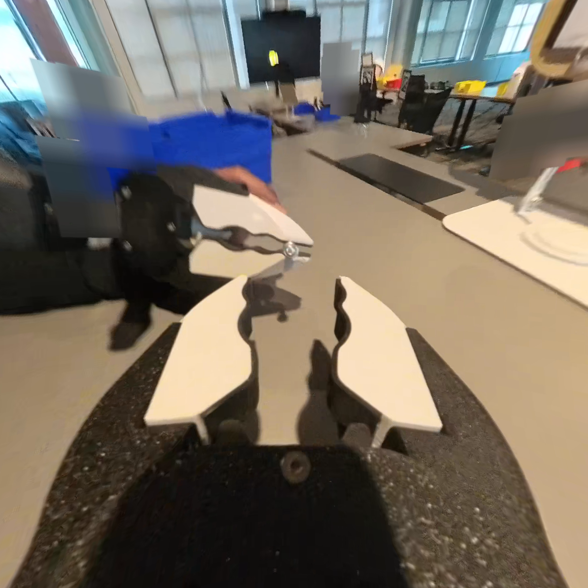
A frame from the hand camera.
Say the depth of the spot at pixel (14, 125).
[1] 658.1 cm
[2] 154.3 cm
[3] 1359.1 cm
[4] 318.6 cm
[4] 318.6 cm
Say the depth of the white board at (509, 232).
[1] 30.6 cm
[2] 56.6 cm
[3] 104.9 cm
[1] 30.6 cm
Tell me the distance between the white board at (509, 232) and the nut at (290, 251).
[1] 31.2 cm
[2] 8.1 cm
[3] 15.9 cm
[1] 31.2 cm
